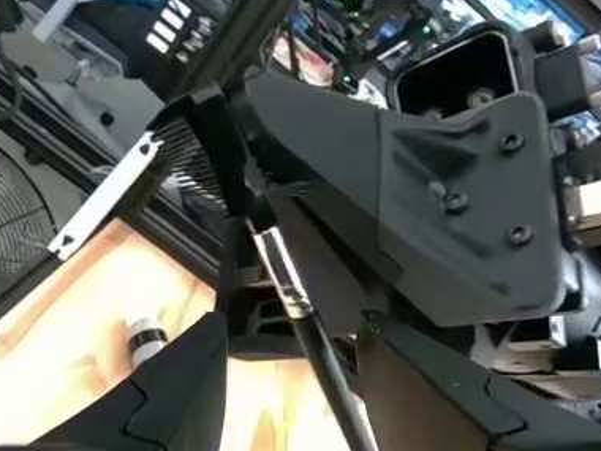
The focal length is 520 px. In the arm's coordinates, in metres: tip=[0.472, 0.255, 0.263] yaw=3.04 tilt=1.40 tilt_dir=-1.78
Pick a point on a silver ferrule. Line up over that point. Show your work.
Silver ferrule: pixel (274, 252)
Where the gripper would land: (305, 338)
Gap right in the picture ≈ -0.015 m
Gap up in the picture ≈ 0.006 m
Picture right, in the arm's axes = (cos(yaw), sin(yaw)) = (cos(3.04), sin(3.04)) = (-0.995, 0.101)
Picture up, in the arm's axes = (-sin(yaw), cos(yaw)) = (-0.101, -0.995)
Move = gap right · picture right + gap up · picture up = -0.015 · (-0.995, 0.101) + 0.006 · (-0.101, -0.995) = (0.014, -0.007) m
Goal = tip + move = (0.472, 0.255) + (0.014, -0.007) = (0.486, 0.248) m
Distance to move = √(0.014² + (-0.007)²) = 0.016 m
Lined up to begin with (within 0.02 m)? 0.016 < 0.02, so yes
